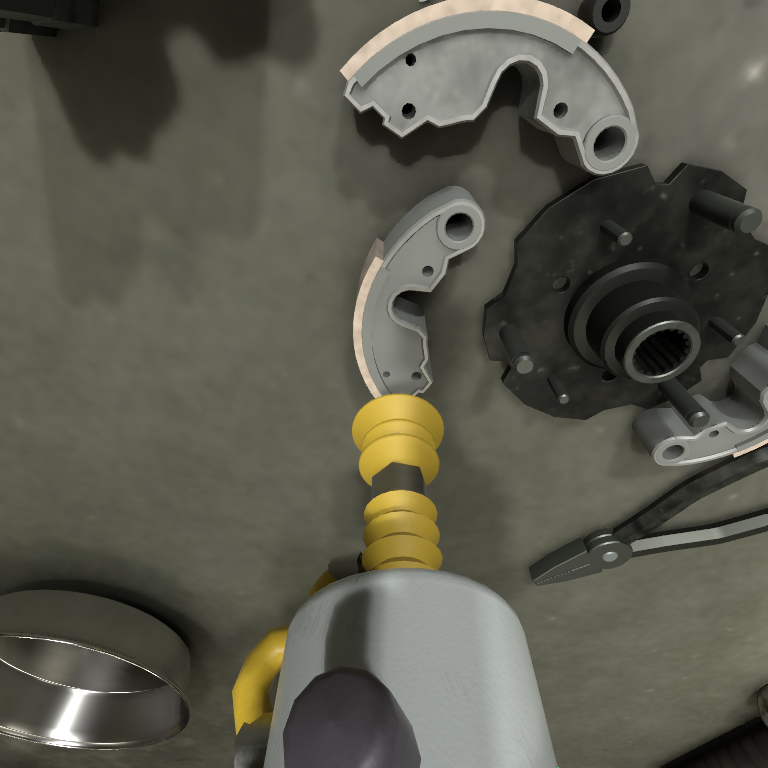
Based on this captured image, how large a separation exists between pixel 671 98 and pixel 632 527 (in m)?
0.188

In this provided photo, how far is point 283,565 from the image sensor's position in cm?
26.1

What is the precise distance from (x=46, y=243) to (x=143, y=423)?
80 mm

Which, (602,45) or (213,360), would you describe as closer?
(602,45)

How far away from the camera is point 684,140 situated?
0.455 feet

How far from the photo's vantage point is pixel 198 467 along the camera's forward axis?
21.8 centimetres

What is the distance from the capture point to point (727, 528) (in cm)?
23.1

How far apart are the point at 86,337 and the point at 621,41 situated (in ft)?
0.667

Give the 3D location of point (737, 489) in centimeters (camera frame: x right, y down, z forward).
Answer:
(17.3, 5.2, 22.4)

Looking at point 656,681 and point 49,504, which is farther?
point 656,681

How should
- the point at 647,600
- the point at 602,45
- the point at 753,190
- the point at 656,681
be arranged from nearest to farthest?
the point at 602,45, the point at 753,190, the point at 647,600, the point at 656,681

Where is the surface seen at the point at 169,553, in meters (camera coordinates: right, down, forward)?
(-0.120, 0.095, 0.255)

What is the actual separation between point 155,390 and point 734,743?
0.522m

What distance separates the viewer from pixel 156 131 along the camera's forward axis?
0.138 meters

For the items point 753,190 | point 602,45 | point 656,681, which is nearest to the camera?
point 602,45

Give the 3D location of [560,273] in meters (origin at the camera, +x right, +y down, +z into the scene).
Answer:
(0.061, -0.038, 0.158)

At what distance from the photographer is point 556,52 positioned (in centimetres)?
11.2

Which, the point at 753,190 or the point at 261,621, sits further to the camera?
the point at 261,621

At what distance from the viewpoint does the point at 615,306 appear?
14.8 cm

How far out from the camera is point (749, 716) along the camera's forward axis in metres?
0.374

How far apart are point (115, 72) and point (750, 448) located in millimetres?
256

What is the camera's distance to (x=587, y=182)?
0.467 ft

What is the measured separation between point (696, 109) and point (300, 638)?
17.1 centimetres
